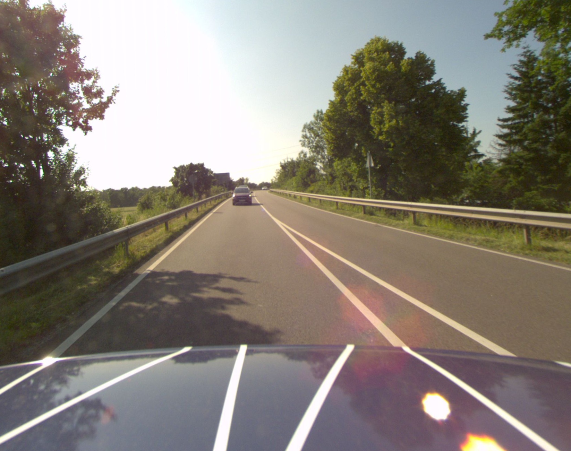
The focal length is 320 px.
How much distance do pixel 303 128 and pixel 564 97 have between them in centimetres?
2403

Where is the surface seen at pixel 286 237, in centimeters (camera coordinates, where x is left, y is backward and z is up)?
(1, -1011, -36)

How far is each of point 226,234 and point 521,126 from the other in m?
35.2

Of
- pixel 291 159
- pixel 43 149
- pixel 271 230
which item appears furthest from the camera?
pixel 291 159

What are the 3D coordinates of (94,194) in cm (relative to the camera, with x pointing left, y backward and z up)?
(631, -965, 98)

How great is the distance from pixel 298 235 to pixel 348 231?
6.06 feet

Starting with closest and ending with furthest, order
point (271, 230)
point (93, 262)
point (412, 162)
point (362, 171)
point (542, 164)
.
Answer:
point (93, 262) < point (271, 230) < point (412, 162) < point (362, 171) < point (542, 164)

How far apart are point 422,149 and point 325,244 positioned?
934cm

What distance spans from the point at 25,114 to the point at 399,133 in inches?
586

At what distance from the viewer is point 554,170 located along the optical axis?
31.8 metres

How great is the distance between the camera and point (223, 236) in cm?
1058

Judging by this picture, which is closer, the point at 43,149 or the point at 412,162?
the point at 43,149

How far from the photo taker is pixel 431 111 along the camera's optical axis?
16.0 meters

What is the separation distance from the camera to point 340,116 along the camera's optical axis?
18257 mm

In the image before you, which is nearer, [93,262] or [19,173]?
[93,262]

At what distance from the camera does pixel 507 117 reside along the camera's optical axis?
1353 inches

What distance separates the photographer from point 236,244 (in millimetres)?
9055

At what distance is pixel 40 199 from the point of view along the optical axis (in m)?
7.67

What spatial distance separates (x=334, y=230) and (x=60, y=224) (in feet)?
28.0

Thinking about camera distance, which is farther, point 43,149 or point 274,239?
point 274,239

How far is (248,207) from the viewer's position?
23.2 metres

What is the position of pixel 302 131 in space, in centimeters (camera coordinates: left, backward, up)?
(-180, -3483, 1053)

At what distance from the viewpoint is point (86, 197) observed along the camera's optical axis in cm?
999
